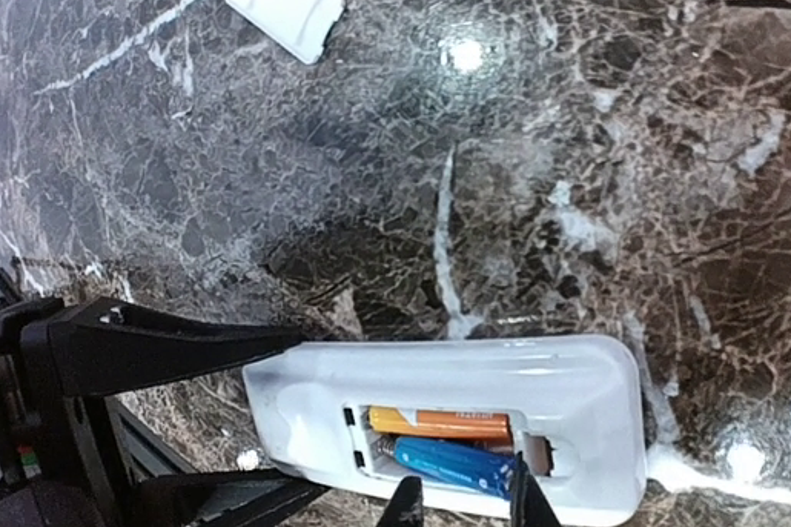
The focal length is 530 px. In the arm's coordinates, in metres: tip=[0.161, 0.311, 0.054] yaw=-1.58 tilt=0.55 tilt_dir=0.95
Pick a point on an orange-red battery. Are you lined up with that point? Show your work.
Orange-red battery: pixel (443, 424)
Spot straight below the gripper: (517, 436)
Offset right in the image ≈ -0.020 m
Offset up in the image ≈ -0.002 m
Image right, in the arm's axes = (cos(yaw), sin(yaw)) = (cos(-1.58), sin(-1.58)) = (-0.009, -1.000)
Image up, in the arm's axes = (-sin(yaw), cos(yaw)) = (1.000, -0.009)
Move = offset right × image right + offset up × image up = -0.020 × (-0.009, -1.000) + (-0.002) × (1.000, -0.009) = (-0.002, 0.020) m
New position = tip + move = (0.161, 0.311) + (-0.002, 0.020) = (0.159, 0.331) m
Distance to move = √((-0.002)² + 0.020²) = 0.02010 m
Lined up (within 0.02 m)? 0.02010 ≥ 0.02, so no
